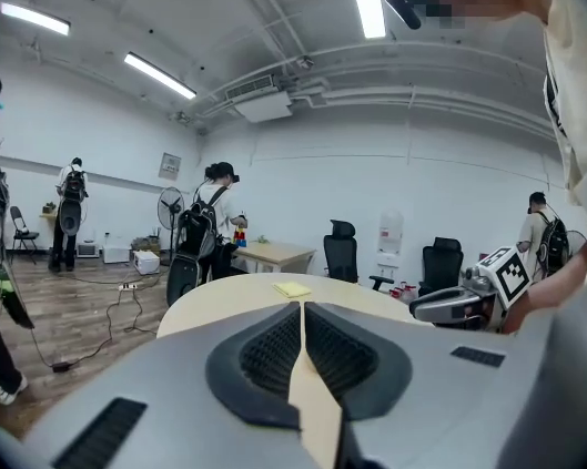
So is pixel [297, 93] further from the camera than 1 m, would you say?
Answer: yes
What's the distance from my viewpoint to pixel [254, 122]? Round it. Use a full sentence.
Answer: Pixel [254, 122] lies at roughly 2.6 m from the camera.
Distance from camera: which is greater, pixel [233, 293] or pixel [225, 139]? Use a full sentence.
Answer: Between pixel [233, 293] and pixel [225, 139], the one lying at greater depth is pixel [225, 139].
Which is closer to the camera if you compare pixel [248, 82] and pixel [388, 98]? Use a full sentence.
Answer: Checking pixel [248, 82] against pixel [388, 98], the one with less depth is pixel [388, 98].
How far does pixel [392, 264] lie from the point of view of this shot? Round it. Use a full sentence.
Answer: The distance from the camera to pixel [392, 264] is 1.7 m.
